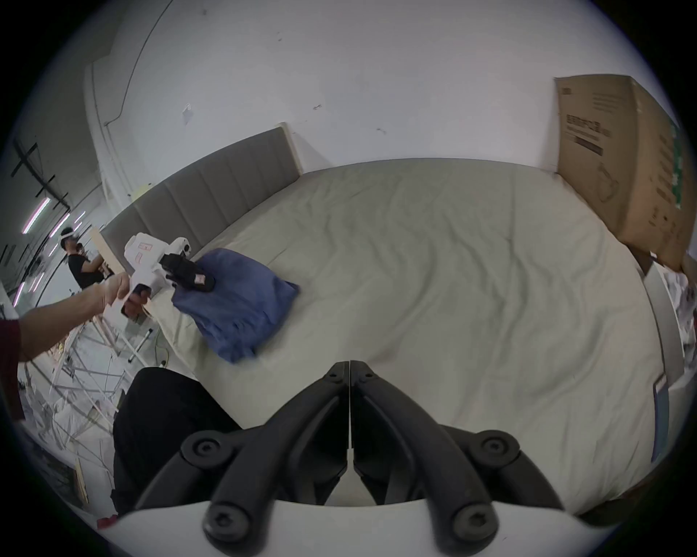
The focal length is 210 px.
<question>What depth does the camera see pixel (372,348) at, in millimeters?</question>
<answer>257</answer>
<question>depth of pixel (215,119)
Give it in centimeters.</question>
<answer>112.3</answer>
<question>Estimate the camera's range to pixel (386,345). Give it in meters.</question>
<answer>0.254</answer>
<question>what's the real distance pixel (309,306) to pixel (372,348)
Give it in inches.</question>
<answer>5.3</answer>
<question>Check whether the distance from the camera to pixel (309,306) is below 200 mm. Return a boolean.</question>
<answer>False</answer>
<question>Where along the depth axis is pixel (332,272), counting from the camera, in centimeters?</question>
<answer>38.5</answer>
